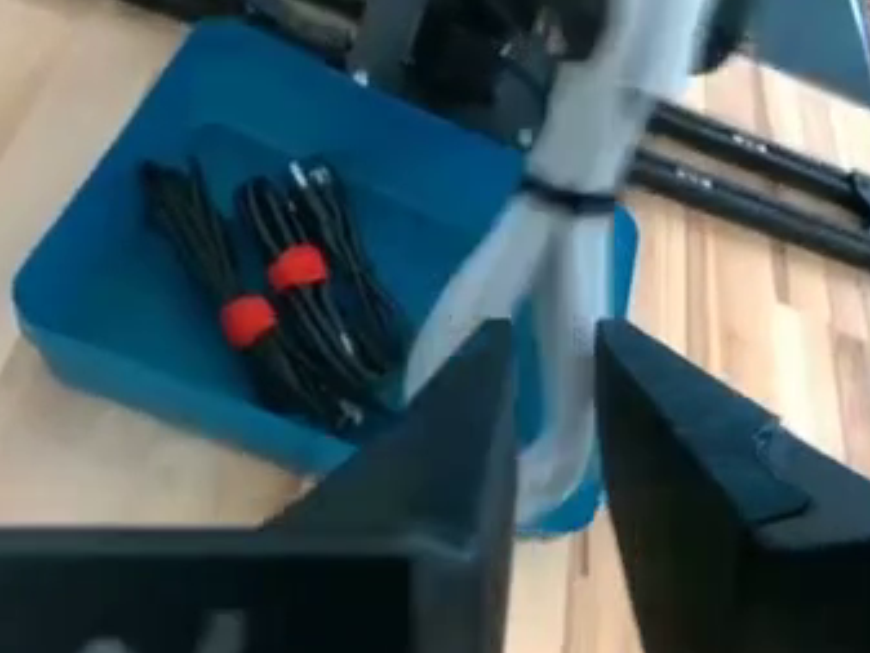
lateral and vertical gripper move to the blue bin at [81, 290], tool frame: Left 0.199 m; down 0.115 m.
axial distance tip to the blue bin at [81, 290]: 0.249 m.
